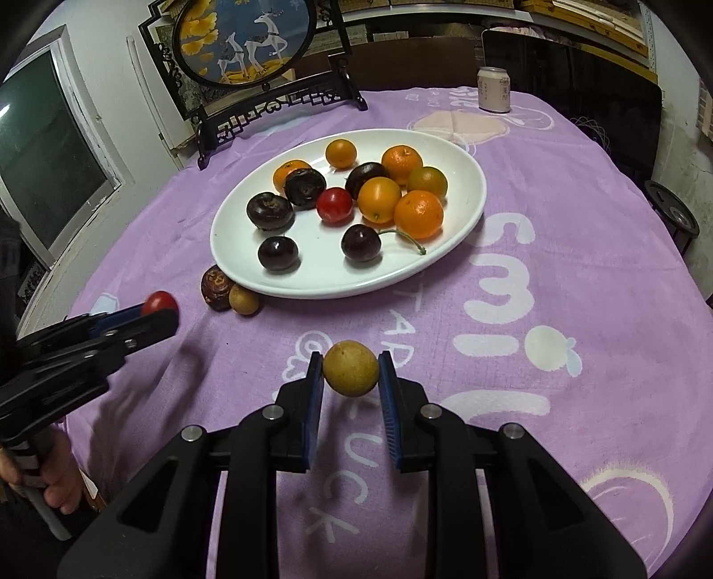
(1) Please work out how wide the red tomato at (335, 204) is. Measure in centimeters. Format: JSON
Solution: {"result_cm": 3.1}
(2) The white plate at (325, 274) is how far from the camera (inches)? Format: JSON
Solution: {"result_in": 8.0}
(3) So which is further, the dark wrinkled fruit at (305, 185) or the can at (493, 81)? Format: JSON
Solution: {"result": "can"}
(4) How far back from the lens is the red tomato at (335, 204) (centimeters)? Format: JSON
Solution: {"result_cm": 21.9}
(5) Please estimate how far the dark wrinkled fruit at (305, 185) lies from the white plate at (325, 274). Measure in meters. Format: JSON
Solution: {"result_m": 0.098}
